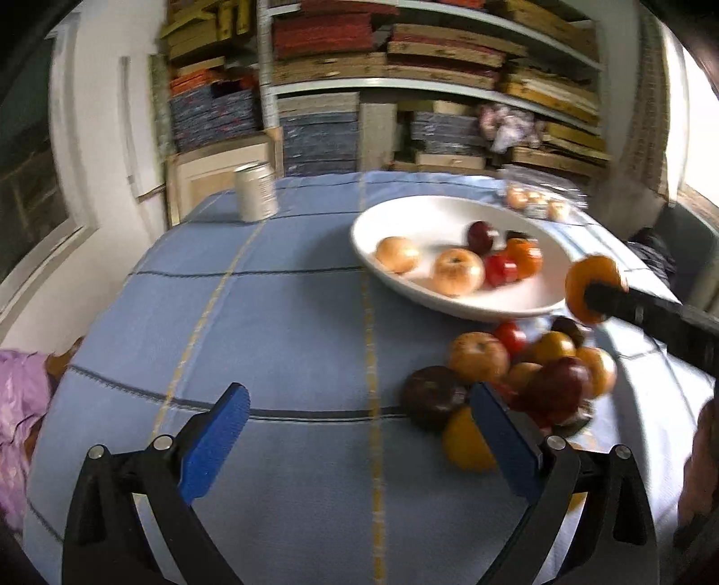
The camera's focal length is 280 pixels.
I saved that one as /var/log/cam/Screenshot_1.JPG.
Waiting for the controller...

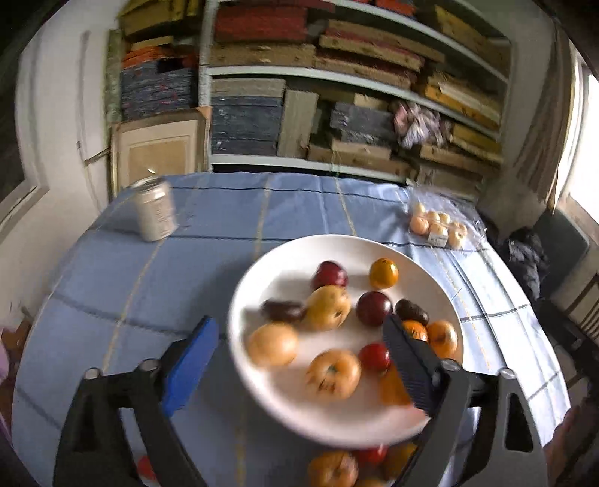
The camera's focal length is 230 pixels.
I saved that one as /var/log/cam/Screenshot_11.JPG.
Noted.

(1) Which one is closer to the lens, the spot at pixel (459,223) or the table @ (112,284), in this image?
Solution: The table @ (112,284)
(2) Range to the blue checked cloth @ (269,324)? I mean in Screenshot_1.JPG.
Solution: 0.231 m
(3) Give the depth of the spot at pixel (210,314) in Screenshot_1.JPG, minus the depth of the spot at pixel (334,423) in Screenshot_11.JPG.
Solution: 0.092 m
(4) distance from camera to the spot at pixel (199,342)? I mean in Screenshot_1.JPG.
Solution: 0.214 m
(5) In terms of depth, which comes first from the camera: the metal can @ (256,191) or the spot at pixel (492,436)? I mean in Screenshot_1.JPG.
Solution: The spot at pixel (492,436)
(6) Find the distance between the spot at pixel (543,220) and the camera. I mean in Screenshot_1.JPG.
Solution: 0.424 m
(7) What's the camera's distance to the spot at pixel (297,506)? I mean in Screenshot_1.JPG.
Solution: 0.121 m
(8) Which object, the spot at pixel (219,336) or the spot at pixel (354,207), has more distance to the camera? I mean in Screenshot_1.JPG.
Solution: The spot at pixel (354,207)
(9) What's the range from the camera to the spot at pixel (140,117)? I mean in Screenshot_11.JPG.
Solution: 0.931 m
